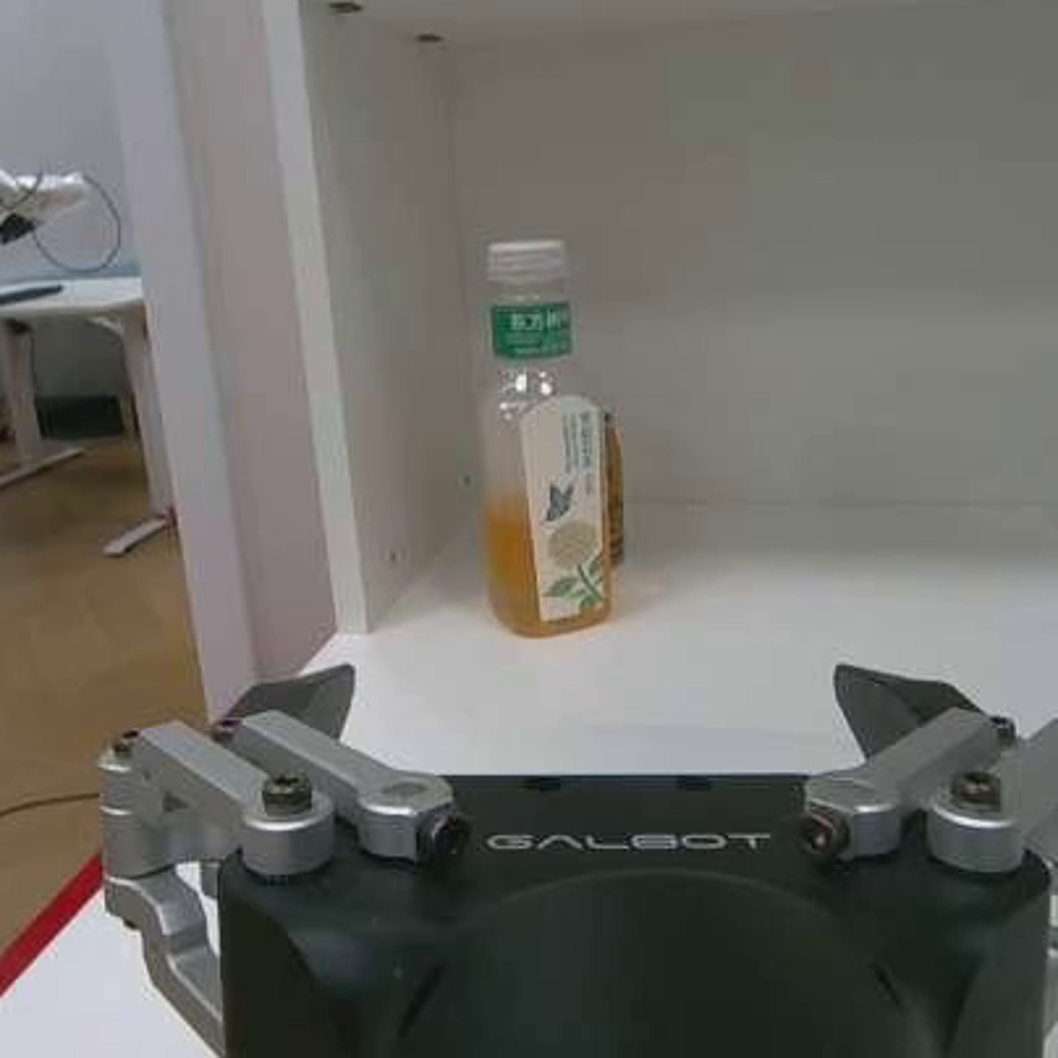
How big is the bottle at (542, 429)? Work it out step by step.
Physical size: about 20.4 cm
Endpoints: (534, 241), (551, 636)
Apparent size = sqrt((551 - 534)^2 + (636 - 241)^2) = 395 px
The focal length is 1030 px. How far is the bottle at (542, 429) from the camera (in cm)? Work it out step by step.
Depth = focal length * physical size / apparent size = 1030 * 20.4 / 395 = 53.2 cm
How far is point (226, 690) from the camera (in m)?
0.878
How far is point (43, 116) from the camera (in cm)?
477.5
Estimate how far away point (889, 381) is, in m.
0.703
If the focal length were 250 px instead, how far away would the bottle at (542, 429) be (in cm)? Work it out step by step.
Depth = focal length * physical size / apparent size = 250 * 20.4 / 395 = 12.9 cm
